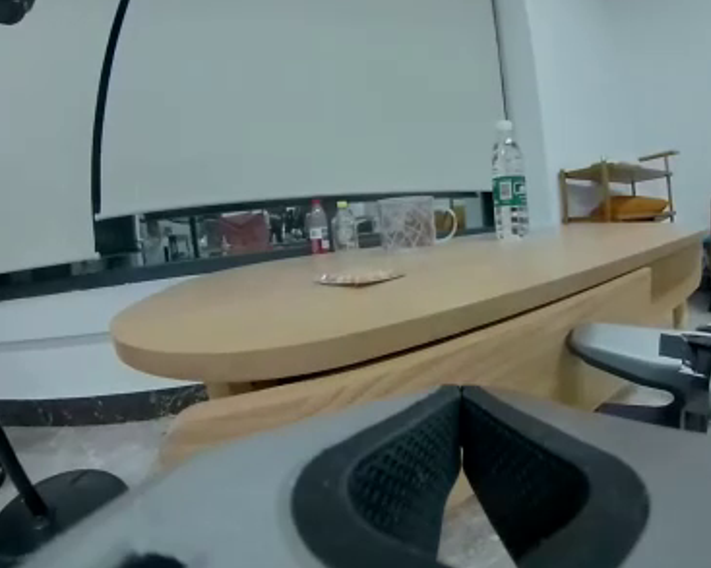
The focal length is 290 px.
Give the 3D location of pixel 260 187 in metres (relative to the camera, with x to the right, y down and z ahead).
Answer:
(-0.341, -0.325, 1.023)

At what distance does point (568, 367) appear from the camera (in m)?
0.18

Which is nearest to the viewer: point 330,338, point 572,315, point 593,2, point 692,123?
point 330,338

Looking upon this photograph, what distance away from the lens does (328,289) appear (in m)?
0.26

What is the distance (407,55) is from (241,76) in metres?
0.68

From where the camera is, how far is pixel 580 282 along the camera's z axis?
17.4 centimetres

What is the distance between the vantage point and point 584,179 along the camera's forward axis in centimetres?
104.9

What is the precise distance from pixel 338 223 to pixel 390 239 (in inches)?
21.78

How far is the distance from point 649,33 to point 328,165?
7.375 ft

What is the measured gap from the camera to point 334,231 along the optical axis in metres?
0.99

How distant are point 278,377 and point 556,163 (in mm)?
1425

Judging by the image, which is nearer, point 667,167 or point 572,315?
point 572,315

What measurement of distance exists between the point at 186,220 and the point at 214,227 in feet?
0.40

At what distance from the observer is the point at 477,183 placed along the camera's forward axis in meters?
1.20

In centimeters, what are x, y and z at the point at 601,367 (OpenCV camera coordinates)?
(15.9, 6.4, 14.9)

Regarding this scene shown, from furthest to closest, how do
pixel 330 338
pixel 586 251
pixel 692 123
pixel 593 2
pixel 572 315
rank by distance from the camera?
pixel 593 2 > pixel 692 123 > pixel 586 251 > pixel 572 315 > pixel 330 338

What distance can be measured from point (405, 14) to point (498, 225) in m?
1.21

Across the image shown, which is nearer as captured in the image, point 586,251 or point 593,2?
point 586,251

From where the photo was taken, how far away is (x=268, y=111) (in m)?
0.98

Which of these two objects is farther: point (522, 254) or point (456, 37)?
point (456, 37)

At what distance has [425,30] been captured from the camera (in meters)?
1.02

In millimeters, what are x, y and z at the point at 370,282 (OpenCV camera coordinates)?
(13, -2, 255)

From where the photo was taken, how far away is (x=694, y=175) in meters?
0.88
